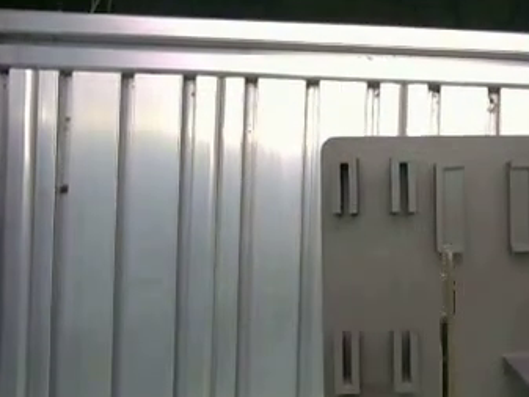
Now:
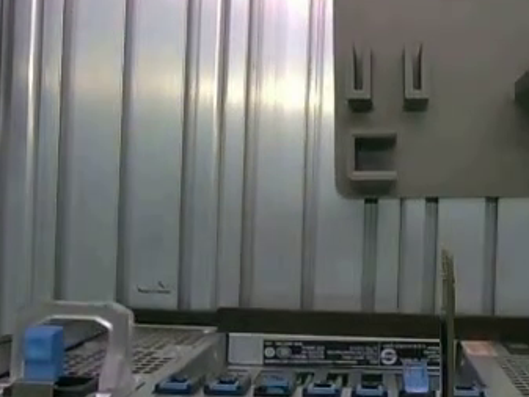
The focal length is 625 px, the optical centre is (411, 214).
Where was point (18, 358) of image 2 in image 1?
out of view
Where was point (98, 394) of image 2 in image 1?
out of view
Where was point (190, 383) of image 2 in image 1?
out of view
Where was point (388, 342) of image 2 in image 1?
out of view
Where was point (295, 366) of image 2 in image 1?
out of view
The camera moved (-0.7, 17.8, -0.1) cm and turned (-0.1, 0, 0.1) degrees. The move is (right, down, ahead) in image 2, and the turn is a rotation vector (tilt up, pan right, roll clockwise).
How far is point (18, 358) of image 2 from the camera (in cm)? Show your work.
Same point in image 1: out of view, so can't triangulate
Estimated depth ≈ 25.3 cm
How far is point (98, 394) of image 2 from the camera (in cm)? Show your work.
Same point in image 1: out of view, so can't triangulate
Estimated depth ≈ 25.0 cm
